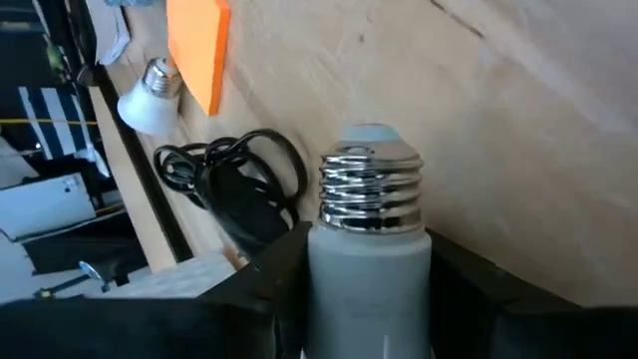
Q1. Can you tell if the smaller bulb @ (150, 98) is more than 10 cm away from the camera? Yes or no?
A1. Yes.

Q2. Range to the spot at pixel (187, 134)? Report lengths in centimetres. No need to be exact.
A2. 29 cm.

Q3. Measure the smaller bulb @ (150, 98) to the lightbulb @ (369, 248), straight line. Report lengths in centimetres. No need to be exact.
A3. 25 cm.

